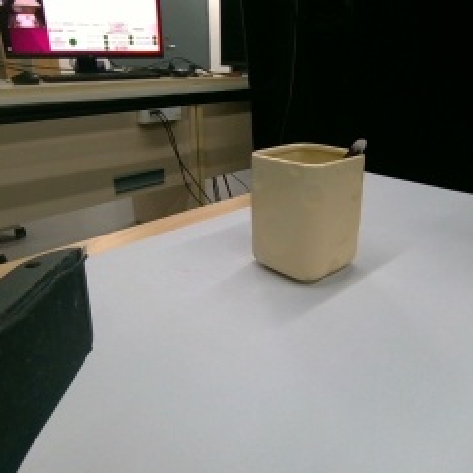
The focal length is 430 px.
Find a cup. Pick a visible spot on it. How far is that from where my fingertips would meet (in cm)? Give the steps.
Where the fingertips would meet: at (285, 264), depth ≈ 11.4 cm
Cup: at (308, 209), depth ≈ 35.1 cm
Forward = object depth - fingertip depth = 35.1 - 11.4 = 23.7 cm
Right of the fingertips ≈ 3.9 cm
Down from the fingertips ≈ -2.9 cm
Straight-line distance = sqrt(forward^2 + right^2 + down^2) = sqrt(23.7^2 + 3.9^2 + (-2.9)^2) = 24.2 cm
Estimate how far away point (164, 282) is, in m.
0.394
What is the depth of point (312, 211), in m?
0.352
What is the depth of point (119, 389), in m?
0.264
